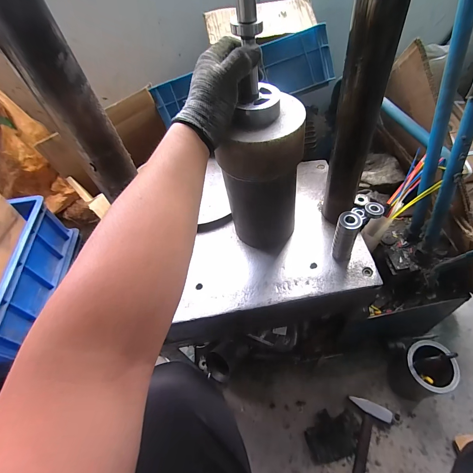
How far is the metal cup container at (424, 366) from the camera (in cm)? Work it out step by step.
Endpoints: (387, 370), (459, 370)
True size: about 19.1 cm
Size in pixels = 459 - 387 = 72 px
Focal length: about 280 px
Depth = focal length * true size / size in pixels = 280 * 19.1 / 72 = 74.3 cm
